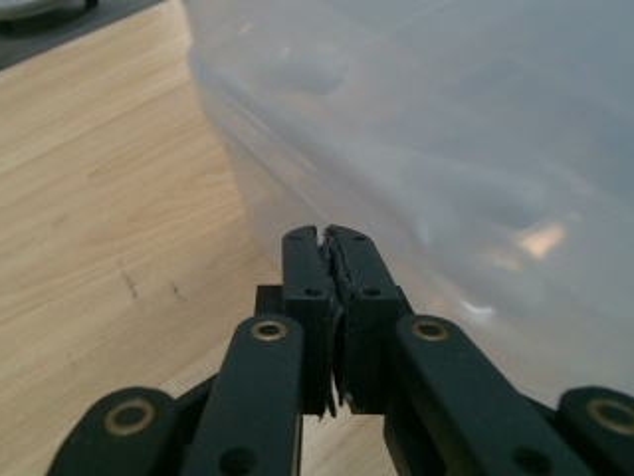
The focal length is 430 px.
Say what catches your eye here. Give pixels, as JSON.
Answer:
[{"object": "wall", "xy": [454, 179]}]

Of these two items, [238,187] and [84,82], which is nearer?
[238,187]

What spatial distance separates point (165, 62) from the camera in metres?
0.357

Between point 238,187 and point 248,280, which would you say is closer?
point 248,280

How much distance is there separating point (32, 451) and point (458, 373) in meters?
0.213

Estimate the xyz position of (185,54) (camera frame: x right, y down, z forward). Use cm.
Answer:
(-11.4, -15.9, 36.2)

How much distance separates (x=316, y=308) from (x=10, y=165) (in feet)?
1.036

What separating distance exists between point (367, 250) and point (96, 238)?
21.4 cm

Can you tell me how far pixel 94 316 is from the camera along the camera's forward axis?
8.92 inches

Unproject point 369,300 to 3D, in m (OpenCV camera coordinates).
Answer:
(0.009, 0.011, 0.080)

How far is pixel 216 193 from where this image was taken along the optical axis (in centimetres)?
27.4

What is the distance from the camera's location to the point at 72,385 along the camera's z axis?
0.673 feet

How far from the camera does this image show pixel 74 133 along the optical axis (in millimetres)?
310

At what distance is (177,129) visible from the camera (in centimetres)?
30.9

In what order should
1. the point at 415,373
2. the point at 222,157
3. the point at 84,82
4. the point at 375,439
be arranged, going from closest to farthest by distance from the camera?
the point at 415,373 < the point at 375,439 < the point at 222,157 < the point at 84,82

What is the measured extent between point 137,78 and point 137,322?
22.3cm

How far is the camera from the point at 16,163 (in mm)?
295

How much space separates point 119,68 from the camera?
355 millimetres
